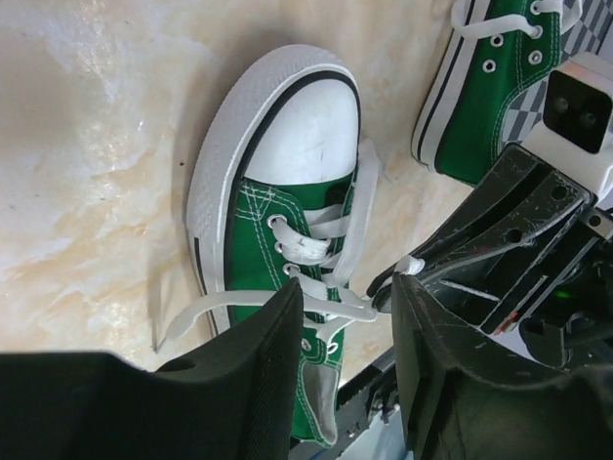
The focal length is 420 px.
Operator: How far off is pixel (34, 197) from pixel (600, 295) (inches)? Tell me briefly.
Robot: The actual distance between pixel (600, 295) and pixel (34, 197) is close to 13.4 inches.
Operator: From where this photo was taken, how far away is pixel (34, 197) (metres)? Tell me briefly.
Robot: In camera coordinates, pixel (34, 197) has a depth of 0.166 metres.
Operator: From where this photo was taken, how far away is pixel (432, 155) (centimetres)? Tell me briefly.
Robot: The camera is separated from pixel (432, 155) by 33.3 centimetres.
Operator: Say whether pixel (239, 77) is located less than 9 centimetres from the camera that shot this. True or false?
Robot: false
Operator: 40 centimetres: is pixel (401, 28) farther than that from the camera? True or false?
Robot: false
